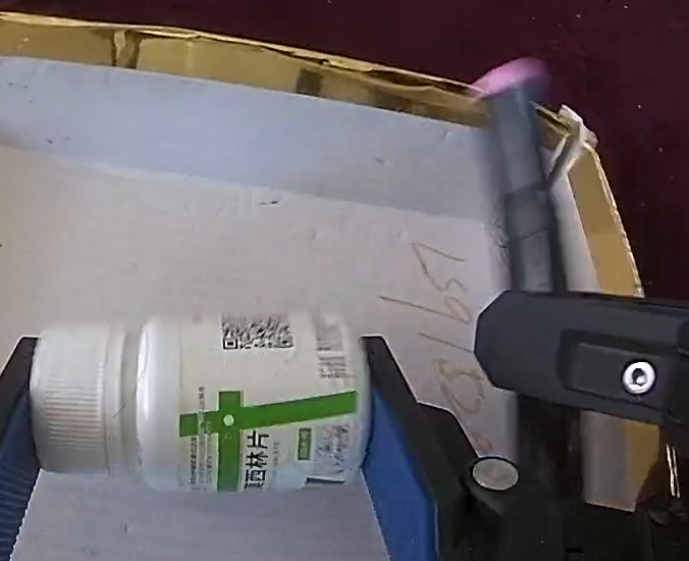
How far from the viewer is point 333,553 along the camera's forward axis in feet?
0.419

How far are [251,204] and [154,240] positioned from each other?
28mm

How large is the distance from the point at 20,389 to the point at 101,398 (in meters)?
0.013

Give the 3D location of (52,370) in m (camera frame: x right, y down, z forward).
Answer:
(-0.045, 0.015, 0.091)

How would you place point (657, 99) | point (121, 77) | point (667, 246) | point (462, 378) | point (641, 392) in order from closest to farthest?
point (641, 392) → point (121, 77) → point (462, 378) → point (667, 246) → point (657, 99)

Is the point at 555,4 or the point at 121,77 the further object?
the point at 555,4

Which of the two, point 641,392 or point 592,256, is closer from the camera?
point 641,392

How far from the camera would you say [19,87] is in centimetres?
13.4

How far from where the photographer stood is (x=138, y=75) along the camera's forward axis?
13.7cm

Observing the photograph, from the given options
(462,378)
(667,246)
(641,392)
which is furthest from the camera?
(667,246)

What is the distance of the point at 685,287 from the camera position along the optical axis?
0.205 metres

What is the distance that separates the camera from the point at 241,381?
0.317 ft

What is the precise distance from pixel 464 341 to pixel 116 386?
0.098 metres

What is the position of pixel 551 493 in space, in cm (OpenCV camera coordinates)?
(3.0, 3.0, 8.1)

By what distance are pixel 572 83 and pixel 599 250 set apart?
0.117 metres

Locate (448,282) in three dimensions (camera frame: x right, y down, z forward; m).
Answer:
(0.029, 0.001, 0.171)

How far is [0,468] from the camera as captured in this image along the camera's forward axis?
2.99 inches

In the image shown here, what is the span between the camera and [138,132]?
0.148 metres

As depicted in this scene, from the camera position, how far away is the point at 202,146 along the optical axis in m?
0.154

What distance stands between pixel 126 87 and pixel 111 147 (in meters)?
0.019

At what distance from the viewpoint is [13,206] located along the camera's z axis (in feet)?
0.459

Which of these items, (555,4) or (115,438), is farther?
(555,4)

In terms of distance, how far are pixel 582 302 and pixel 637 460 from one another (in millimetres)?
49
